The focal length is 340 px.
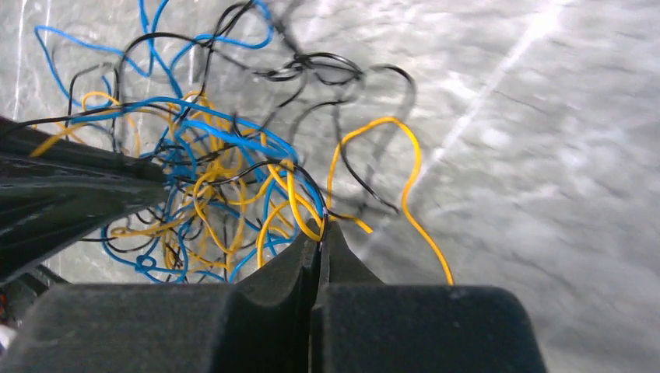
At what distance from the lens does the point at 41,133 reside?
0.125 meters

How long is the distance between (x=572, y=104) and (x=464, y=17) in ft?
0.154

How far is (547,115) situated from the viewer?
0.373ft

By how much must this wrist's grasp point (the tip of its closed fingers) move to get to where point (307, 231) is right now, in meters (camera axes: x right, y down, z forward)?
(-0.005, -0.001, -0.025)

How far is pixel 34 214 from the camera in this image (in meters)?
0.124

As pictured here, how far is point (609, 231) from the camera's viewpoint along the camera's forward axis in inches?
4.44

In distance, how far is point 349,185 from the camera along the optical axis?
15.2 cm

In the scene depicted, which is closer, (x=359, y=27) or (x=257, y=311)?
(x=257, y=311)

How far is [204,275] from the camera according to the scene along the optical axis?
20.4cm

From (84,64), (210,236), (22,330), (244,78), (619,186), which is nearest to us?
(22,330)

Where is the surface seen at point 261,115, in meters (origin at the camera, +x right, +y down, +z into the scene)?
(-0.036, -0.034, 0.165)

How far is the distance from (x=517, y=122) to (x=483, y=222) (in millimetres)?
39

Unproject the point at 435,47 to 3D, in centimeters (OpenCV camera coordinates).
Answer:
(3.7, -5.1, 12.5)

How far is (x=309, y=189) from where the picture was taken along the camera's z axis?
0.156 metres

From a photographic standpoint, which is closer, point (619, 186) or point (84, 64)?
point (619, 186)

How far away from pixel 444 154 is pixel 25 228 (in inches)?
6.44

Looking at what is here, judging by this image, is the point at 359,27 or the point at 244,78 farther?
the point at 244,78

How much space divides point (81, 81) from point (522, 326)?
0.280 metres

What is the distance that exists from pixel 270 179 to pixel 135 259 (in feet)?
0.460

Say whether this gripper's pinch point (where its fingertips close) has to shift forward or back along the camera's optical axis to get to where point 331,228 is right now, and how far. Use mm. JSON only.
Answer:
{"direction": "back", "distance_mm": 18}

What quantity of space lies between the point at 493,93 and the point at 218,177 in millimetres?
135

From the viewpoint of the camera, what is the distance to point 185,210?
192 millimetres

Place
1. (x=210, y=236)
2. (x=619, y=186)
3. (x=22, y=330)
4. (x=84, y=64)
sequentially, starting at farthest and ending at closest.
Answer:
(x=84, y=64) > (x=210, y=236) > (x=619, y=186) > (x=22, y=330)

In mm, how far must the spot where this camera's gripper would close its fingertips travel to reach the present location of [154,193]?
77

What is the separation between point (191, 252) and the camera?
204 millimetres

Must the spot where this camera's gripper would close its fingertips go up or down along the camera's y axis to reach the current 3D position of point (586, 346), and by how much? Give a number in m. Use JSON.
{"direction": "down", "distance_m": 0.041}

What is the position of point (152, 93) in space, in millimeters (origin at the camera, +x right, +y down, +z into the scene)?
(-107, -53, 195)
